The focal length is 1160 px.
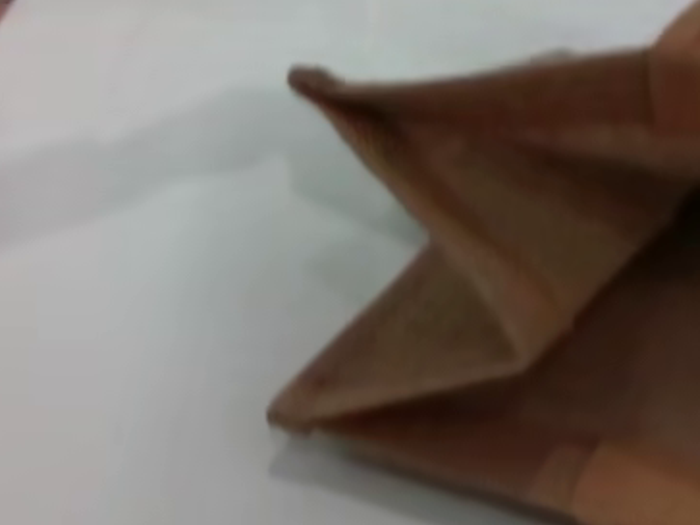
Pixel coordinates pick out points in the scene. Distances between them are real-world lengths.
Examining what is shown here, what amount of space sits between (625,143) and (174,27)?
0.348 m

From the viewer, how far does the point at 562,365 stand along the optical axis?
13.16 inches

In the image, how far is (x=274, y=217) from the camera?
430 millimetres

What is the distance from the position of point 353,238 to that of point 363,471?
0.122m

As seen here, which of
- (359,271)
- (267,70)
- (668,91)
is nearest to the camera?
(668,91)

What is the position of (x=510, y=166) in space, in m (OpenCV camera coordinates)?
(0.044, -0.026, 0.320)

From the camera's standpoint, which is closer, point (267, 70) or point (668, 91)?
point (668, 91)

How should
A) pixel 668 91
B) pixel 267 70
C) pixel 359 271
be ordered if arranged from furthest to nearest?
1. pixel 267 70
2. pixel 359 271
3. pixel 668 91

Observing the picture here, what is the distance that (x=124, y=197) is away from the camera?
1.451 feet

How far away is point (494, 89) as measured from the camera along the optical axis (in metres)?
0.289

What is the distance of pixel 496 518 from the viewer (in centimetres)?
29.8

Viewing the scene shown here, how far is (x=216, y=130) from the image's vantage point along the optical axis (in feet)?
1.613

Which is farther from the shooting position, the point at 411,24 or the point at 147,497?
the point at 411,24

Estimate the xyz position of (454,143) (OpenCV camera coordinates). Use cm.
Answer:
(2.8, -3.2, 31.3)

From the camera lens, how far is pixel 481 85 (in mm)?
289

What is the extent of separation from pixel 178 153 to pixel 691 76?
25.1 cm

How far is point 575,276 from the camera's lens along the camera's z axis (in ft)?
1.063

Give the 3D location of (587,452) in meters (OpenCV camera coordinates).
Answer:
(0.061, 0.049, 0.300)

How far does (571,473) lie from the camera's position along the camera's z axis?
0.295 m

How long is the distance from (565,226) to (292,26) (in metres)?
0.304

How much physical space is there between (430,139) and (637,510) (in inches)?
4.26

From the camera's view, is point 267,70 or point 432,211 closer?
point 432,211

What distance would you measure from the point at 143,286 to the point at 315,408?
101mm
